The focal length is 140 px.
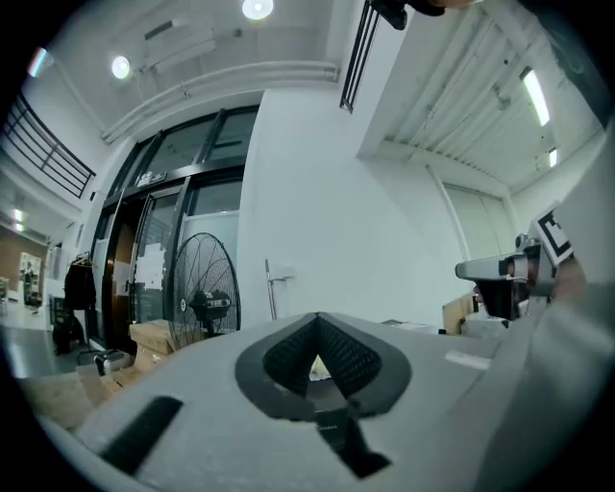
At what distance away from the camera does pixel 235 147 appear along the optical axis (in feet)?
6.295

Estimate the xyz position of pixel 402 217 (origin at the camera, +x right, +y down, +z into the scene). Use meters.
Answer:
(0.869, -0.251, 1.242)

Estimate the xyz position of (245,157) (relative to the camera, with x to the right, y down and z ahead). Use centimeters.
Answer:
(-82.9, -110.4, 159.2)

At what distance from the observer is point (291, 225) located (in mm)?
1128

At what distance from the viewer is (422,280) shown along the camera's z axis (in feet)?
3.550

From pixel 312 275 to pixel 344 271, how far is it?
23.9cm

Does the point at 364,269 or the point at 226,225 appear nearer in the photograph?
the point at 364,269

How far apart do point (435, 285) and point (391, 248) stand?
594 mm

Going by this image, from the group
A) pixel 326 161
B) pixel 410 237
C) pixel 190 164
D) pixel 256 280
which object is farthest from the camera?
pixel 190 164

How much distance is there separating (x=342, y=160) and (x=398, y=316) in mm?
1545

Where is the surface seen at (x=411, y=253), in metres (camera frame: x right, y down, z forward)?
(0.900, 0.083, 1.145)

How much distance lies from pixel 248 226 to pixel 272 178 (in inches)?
20.22

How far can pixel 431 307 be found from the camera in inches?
39.94

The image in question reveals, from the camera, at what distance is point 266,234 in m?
1.090

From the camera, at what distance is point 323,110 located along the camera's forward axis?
171.0cm

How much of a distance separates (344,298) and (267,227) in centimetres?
79.2

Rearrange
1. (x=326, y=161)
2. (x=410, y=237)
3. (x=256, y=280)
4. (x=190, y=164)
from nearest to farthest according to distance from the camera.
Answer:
(x=256, y=280)
(x=410, y=237)
(x=326, y=161)
(x=190, y=164)

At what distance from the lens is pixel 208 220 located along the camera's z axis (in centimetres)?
144.9

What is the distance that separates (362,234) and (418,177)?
1210 millimetres

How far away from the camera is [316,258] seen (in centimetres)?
106.7

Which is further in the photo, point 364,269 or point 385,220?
point 385,220

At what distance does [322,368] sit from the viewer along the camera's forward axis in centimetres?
32.4

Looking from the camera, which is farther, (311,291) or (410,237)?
(410,237)
